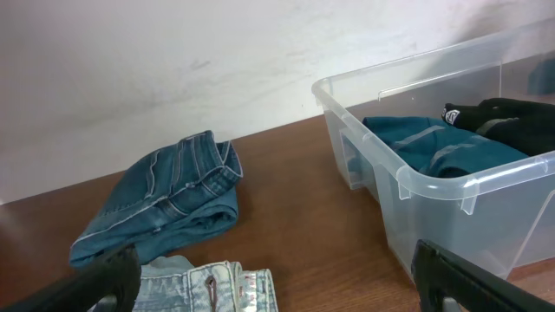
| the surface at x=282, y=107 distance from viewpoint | 61.8 cm |
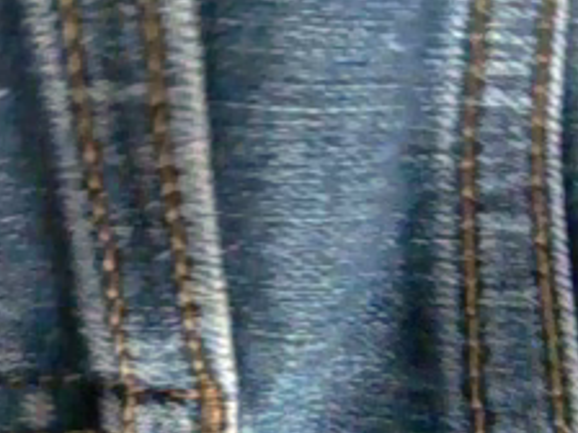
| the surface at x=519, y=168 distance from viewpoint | 9.5 cm |
